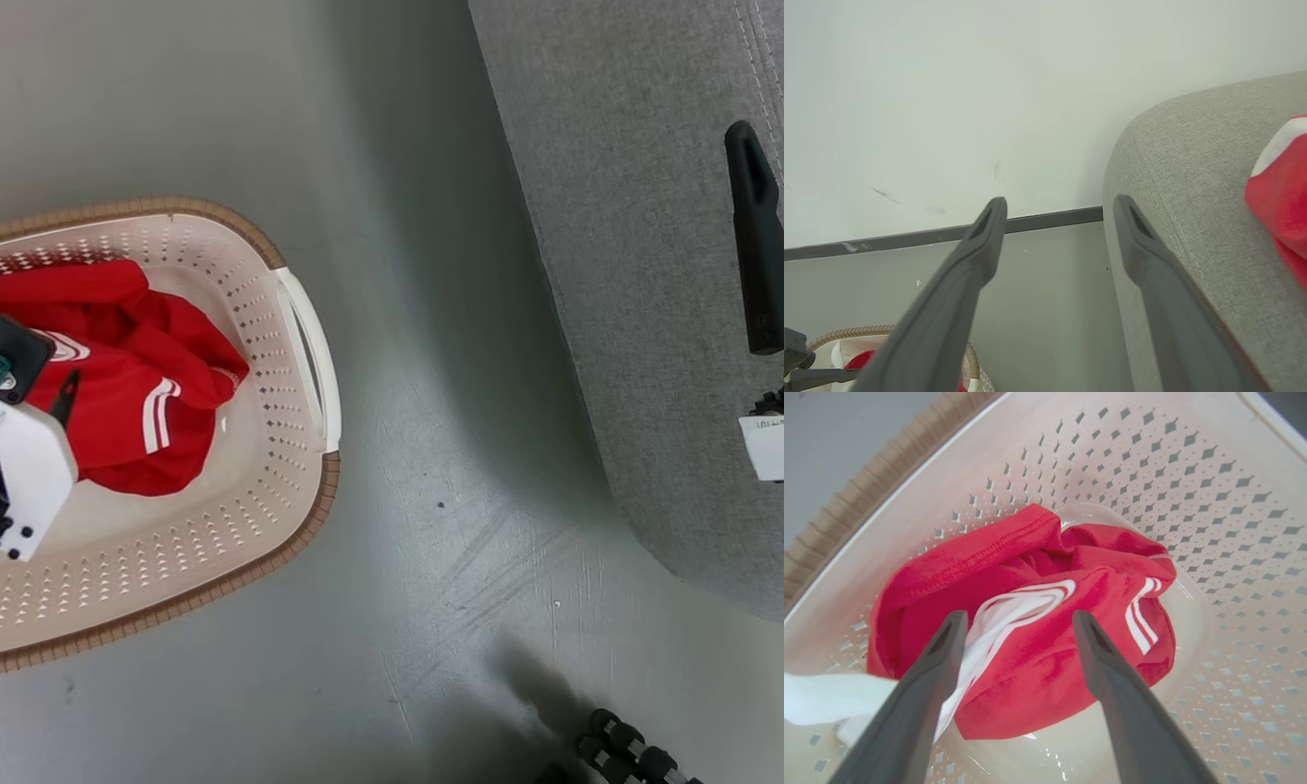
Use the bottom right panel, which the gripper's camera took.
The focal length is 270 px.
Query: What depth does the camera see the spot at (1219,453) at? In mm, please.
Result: approx. 130 mm
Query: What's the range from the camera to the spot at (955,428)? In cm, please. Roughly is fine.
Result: approx. 10 cm
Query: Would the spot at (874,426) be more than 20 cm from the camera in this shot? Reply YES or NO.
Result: YES
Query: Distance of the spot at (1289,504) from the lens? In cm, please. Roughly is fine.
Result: approx. 13 cm
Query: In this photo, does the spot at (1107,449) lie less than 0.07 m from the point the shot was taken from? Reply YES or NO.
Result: NO
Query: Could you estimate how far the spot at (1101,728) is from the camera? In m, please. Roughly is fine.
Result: approx. 0.22 m
